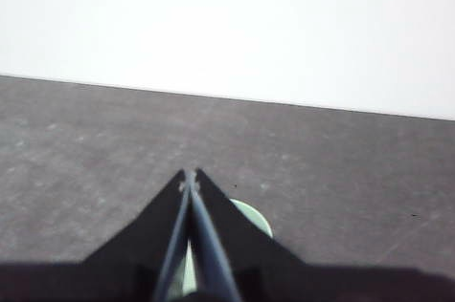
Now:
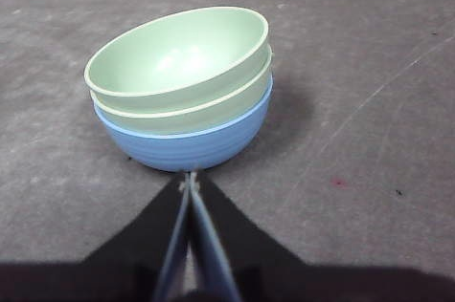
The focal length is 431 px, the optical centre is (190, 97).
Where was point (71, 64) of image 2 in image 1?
[100, 201]
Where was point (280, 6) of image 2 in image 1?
[283, 156]
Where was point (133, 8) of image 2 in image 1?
[155, 137]
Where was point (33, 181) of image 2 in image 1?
out of view
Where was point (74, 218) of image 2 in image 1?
out of view
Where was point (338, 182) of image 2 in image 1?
out of view
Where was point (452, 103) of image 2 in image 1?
hidden
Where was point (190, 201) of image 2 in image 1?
on the gripper
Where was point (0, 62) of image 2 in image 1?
[37, 189]
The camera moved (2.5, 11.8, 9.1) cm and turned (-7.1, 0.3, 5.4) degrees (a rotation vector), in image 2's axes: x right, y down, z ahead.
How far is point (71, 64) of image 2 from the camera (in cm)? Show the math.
In image 1: (100, 201)
Lens distortion: small
With the camera's turn undone = (100, 201) rotated by (7.1, -0.3, -5.4) degrees = (107, 154)
Parallax in y = 154 - 64 = 90 px
Pixels from centre = 154 - 97 = 57 px
Depth = (focal length · move down - pixels from centre · move ahead) / parallax = (431 · 11.8 - 57 · 9.1) / 90 = (5085.8 - 518.7) / 90 = 4567.1 / 90 = 50.7 cm
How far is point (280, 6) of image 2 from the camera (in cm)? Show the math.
In image 1: (283, 156)
Lens distortion: small
With the camera's turn undone = (283, 156) rotated by (7.1, -0.3, -5.4) degrees = (283, 93)
Parallax in y = 93 - 6 = 87 px
Pixels from centre = 93 - 97 = -4 px
Depth = (focal length · move down - pixels from centre · move ahead) / parallax = (431 · 11.8 - (-4) · 9.1) / 87 = (5085.8 - (-36.4)) / 87 = 5122.2 / 87 = 58.9 cm
